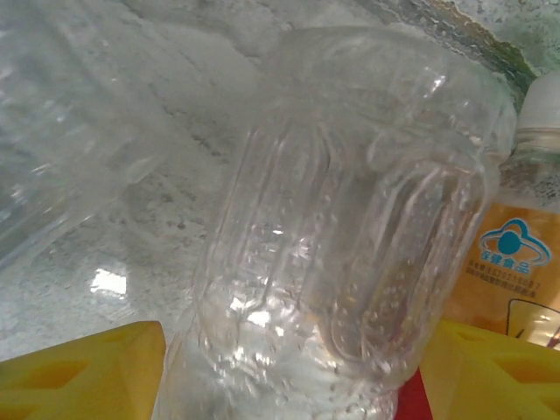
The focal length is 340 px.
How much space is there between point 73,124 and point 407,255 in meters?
0.11

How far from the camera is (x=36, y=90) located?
9.8 centimetres

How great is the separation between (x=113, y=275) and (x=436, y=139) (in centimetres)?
11.8

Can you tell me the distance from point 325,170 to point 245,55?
44mm

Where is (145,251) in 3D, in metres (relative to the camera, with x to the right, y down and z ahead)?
(-0.046, 0.014, 0.115)

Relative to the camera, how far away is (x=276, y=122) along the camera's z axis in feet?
0.37

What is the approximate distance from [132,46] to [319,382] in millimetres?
117

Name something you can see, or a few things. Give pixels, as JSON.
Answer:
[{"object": "clear ribbed bottle", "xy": [350, 219]}]

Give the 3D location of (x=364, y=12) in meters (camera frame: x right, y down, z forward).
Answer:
(0.026, -0.063, 0.109)

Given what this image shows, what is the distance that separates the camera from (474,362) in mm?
67

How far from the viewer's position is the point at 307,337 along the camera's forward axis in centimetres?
11.3

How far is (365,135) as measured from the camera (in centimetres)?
11.4

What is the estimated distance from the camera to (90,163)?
105mm

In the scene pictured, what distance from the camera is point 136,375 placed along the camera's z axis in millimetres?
78

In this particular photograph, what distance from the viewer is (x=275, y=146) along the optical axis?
0.11 m
